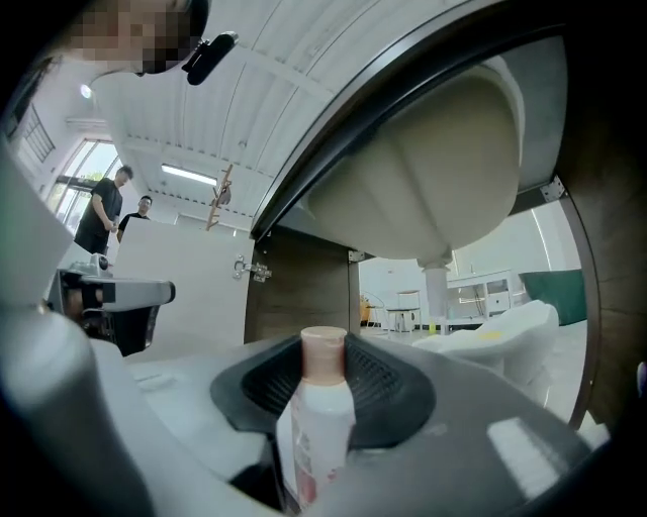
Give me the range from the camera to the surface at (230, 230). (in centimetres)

Close to 412.0 cm.

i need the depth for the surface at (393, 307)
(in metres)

Approximately 2.520 m.

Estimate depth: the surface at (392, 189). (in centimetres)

Estimated at 18.3 cm.

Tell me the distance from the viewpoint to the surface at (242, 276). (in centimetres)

Roughly 35.8 cm.

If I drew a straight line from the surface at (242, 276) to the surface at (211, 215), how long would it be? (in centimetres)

Roughly 108.5 cm.

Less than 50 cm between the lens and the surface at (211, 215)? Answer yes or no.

No.

